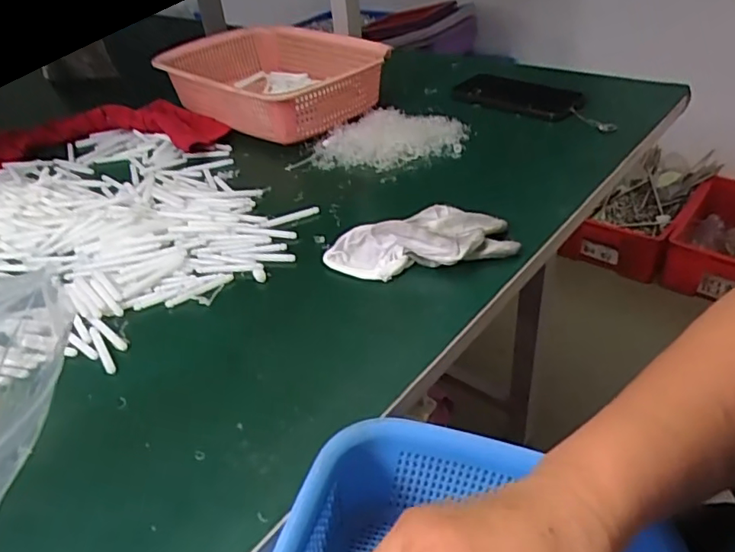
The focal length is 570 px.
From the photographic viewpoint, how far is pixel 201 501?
0.325 m

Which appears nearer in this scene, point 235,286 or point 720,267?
point 235,286

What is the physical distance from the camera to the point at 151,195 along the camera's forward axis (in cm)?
60.5

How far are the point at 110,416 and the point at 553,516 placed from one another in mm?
290

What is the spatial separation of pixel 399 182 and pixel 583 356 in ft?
2.918

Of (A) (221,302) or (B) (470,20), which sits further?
(B) (470,20)

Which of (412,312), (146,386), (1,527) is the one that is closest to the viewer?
(1,527)

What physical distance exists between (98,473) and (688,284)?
4.778 feet

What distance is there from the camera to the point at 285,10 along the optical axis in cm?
96.3

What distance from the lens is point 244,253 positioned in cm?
51.0

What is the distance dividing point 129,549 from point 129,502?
30 mm

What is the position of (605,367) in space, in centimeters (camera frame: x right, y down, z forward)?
(54.6, 21.0, 131.5)

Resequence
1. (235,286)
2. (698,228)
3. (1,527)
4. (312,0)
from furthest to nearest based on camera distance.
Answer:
(698,228), (312,0), (235,286), (1,527)

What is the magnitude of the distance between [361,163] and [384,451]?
35.8cm

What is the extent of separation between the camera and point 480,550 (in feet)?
0.679

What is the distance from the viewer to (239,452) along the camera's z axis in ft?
1.141

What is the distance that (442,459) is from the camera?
353 mm

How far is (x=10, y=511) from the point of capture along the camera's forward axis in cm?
32.9

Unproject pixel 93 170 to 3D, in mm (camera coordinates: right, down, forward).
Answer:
(-326, -125, 682)

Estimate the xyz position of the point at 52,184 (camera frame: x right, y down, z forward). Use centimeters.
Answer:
(-34.5, -10.0, 63.0)

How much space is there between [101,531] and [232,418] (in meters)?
0.094

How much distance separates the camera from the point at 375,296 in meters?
0.456
